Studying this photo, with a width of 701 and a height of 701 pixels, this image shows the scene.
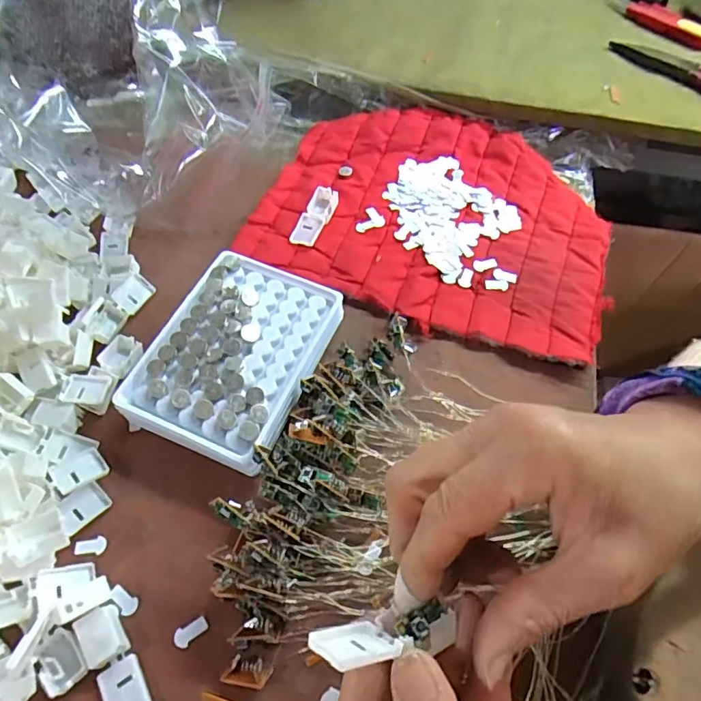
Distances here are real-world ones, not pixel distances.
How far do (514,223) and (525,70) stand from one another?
0.158 m

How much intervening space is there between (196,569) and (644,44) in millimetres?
591

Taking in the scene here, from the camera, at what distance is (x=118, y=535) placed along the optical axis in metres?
0.295

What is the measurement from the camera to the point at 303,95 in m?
0.472

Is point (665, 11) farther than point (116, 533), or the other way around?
point (665, 11)

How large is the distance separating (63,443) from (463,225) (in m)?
0.320

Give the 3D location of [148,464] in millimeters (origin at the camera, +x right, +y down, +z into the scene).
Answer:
(-123, 69, 316)

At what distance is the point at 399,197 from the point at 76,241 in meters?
0.251

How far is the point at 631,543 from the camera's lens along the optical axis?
172 mm

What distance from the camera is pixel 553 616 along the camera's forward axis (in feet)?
0.573

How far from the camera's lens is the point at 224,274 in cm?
35.6

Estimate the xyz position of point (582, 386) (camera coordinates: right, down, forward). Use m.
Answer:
(0.160, 0.025, 0.356)

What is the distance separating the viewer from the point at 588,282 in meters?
0.389

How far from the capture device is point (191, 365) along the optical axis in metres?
0.319

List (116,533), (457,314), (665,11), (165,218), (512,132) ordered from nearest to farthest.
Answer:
(116,533)
(457,314)
(165,218)
(512,132)
(665,11)

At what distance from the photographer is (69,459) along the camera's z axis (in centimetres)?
30.8

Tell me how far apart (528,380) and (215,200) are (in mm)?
287

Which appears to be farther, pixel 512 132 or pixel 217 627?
pixel 512 132

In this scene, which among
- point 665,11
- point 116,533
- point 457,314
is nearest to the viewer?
point 116,533

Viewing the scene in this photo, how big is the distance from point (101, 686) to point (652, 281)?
82.4cm

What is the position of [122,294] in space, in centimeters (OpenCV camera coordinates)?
(-16.2, -4.0, 36.8)

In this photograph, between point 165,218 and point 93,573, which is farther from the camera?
point 165,218

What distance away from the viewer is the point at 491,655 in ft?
0.571
